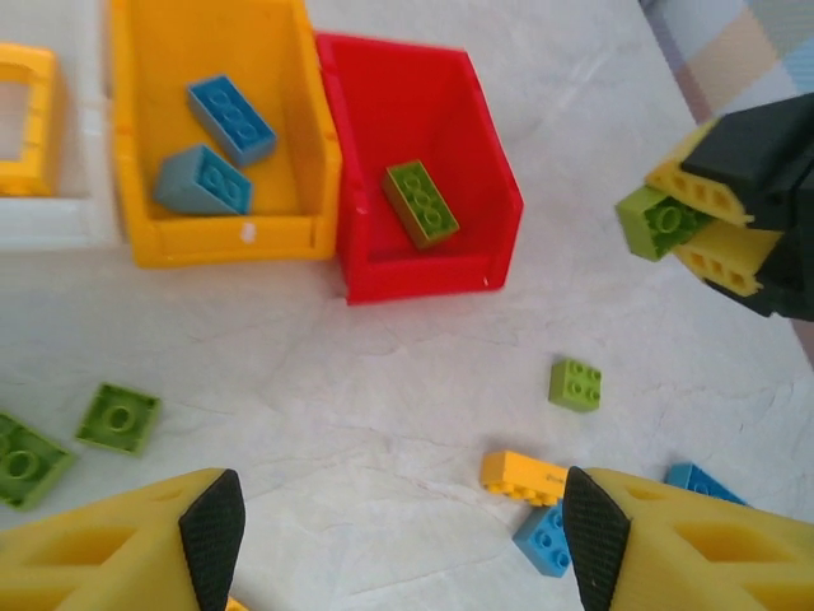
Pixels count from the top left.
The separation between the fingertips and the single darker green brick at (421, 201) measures 0.31m.
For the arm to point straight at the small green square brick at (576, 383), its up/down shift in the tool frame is 0.14m down.
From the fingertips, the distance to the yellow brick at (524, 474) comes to 0.25m.
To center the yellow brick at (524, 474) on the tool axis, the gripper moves 0.08m right and 0.16m down.
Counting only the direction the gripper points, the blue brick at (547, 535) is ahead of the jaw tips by 0.15m.
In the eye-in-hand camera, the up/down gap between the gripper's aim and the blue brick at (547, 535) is 0.19m down.
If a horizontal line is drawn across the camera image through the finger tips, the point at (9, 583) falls below it.
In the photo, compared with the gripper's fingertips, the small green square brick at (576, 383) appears higher.
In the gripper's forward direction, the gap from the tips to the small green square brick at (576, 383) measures 0.24m.
